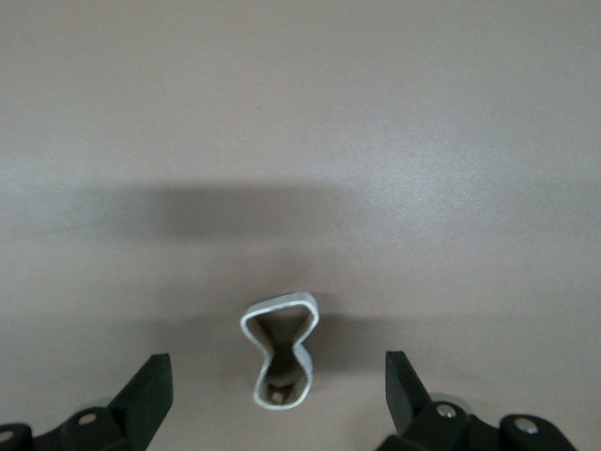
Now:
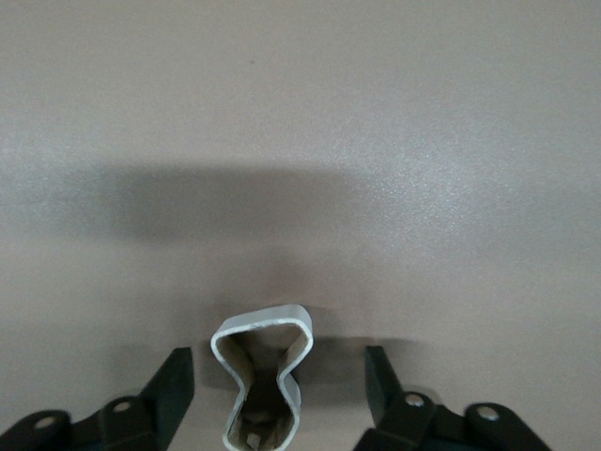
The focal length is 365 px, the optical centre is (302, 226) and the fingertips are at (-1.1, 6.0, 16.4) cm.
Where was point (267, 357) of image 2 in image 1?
[284, 330]
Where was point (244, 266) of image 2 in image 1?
[260, 263]
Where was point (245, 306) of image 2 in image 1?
[262, 294]
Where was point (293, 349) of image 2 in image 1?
[303, 324]
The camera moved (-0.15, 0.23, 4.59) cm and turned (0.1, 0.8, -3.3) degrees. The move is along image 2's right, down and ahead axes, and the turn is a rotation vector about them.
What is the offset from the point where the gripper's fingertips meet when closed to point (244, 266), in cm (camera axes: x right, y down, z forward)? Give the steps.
Same point in image 1: (260, 263)
Lens distortion: small
Without the rotation = (260, 263) rotated by (-0.1, -0.8, 3.3) degrees = (253, 261)
Parallax in x = 253 - 244 = 9 px, too small to triangulate
Depth ≈ 15.0 cm
Right of the camera = (x - centre x) · depth / focal length = (244 - 302) · 15.0 / 365 = -2.4 cm
Down from the camera = (y - centre y) · depth / focal length = (266 - 226) · 15.0 / 365 = 1.6 cm
From the fingertips = (right, down, depth) - fingertips = (-2.4, 1.6, 15.0) - (-1.1, 6.0, 16.4) = (-1.3, -4.4, -1.4) cm
Between the fingers? no
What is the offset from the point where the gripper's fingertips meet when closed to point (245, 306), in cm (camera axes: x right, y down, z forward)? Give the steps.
Same point in image 1: (262, 294)
Lens distortion: small
Without the rotation = (262, 294) rotated by (-0.1, -0.8, 3.3) degrees = (253, 292)
Parallax in y = 292 - 306 = -14 px
Pixels from centre = 292 - 226 = 66 px
Depth = (focal length · move down - pixels from centre · move ahead) / parallax = (365 · 0.23 - 66 · 4.59) / (-14) = (83.95 - 302.94) / (-14) = -218.99 / (-14) = 15.6 cm
Right of the camera = (x - centre x) · depth / focal length = (245 - 302) · 15.6 / 365 = -2.4 cm
Down from the camera = (y - centre y) · depth / focal length = (306 - 226) · 15.6 / 365 = 3.4 cm
From the fingertips = (right, down, depth) - fingertips = (-2.4, 3.4, 15.6) - (-1.1, 6.0, 16.4) = (-1.3, -2.6, -0.8) cm
Between the fingers? no
